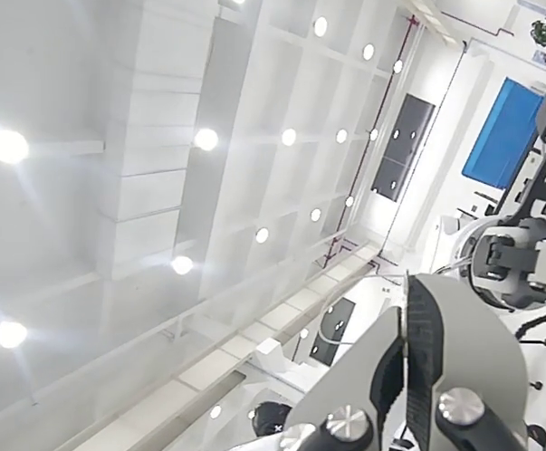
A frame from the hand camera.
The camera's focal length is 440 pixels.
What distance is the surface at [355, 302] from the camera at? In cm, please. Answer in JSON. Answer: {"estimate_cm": 648.7}
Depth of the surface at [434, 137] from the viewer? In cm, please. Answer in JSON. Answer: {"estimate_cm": 628.7}
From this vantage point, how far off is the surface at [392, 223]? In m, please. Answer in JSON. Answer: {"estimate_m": 6.446}
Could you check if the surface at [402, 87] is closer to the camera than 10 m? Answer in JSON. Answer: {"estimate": true}
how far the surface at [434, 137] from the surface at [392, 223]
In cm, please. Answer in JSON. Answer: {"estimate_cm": 139.5}
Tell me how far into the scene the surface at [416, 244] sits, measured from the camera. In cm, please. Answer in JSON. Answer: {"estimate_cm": 620.2}
